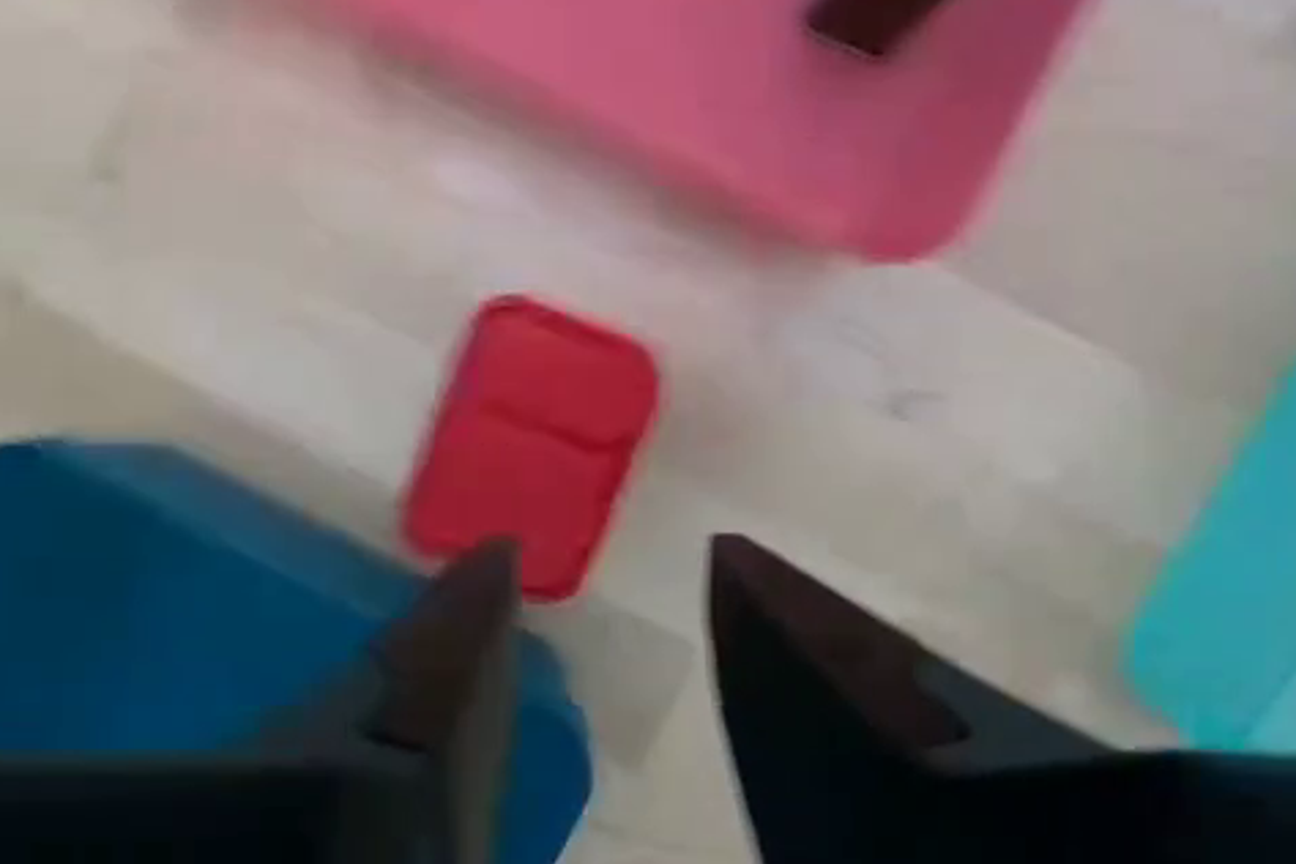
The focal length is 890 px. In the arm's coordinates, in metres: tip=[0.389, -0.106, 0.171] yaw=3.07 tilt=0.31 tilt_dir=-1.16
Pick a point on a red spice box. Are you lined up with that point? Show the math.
Red spice box: at (529, 444)
Where the gripper would land: (636, 457)
Error right in the image ≈ -0.024 m
Error up in the image ≈ 0.003 m
Image right, in the arm's axes = (cos(yaw), sin(yaw)) = (cos(3.07), sin(3.07)) = (-0.997, 0.072)
Image up, in the arm's axes = (-sin(yaw), cos(yaw)) = (-0.072, -0.997)
Move = error right × image right + error up × image up = -0.024 × (-0.997, 0.072) + 0.003 × (-0.072, -0.997) = (0.024, -0.005) m
Goal = tip + move = (0.389, -0.106) + (0.024, -0.005) = (0.413, -0.111) m
Distance to move = √(0.024² + (-0.005)²) = 0.025 m
Lined up (within 0.02 m)? 0.025 ≥ 0.02, so no
